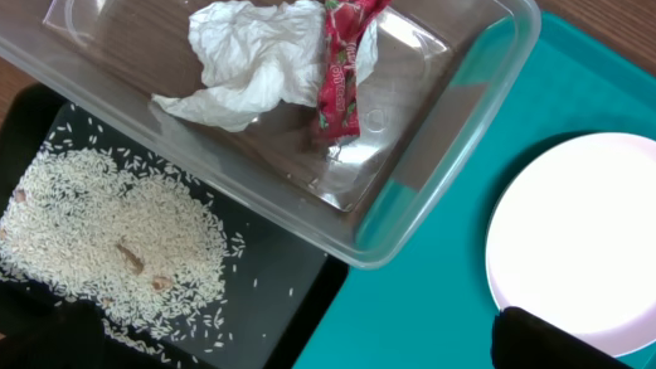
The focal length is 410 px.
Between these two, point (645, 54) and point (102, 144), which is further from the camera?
point (645, 54)

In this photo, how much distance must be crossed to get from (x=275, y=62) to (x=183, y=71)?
9.1 cm

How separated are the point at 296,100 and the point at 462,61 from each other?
137 mm

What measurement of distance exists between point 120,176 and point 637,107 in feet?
1.399

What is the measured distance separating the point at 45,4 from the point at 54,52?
2.05 inches

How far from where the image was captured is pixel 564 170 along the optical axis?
0.346 m

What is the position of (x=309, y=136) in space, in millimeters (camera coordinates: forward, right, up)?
(328, -16, 38)

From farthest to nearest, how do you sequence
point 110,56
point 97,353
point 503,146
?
point 503,146 > point 110,56 > point 97,353

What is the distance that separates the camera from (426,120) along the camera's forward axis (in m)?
0.328

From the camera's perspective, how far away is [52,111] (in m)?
0.303

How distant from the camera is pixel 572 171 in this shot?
1.138 ft

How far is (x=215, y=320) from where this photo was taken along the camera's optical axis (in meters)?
0.343

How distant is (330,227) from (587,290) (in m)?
0.238

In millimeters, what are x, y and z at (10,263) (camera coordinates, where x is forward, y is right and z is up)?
(318, -262, -66)

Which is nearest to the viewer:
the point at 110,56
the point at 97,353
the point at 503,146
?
the point at 97,353

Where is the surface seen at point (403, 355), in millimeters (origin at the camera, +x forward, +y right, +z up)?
(362, 65, -149)

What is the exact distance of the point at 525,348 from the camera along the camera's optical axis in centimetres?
8.6

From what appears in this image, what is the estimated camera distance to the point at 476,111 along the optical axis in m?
0.245

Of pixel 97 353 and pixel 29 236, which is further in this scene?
pixel 29 236

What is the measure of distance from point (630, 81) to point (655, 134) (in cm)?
5.2

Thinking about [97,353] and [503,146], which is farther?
[503,146]

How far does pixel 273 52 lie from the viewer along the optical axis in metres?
0.267

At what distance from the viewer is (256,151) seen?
12.79 inches
